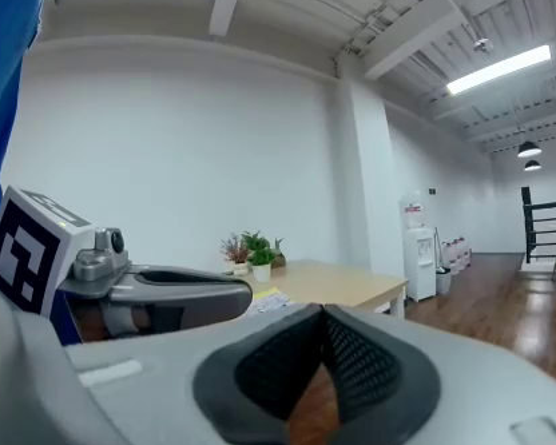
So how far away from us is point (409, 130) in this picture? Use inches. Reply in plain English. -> Point (409, 130) appears at a camera distance of 97.8 inches.
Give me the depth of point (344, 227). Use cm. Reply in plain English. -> Along the camera's viewing axis, point (344, 227) is 193.1 centimeters out.
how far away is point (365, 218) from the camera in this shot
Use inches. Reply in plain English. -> The camera sees point (365, 218) at a depth of 68.9 inches.
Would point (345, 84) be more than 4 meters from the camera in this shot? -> No.
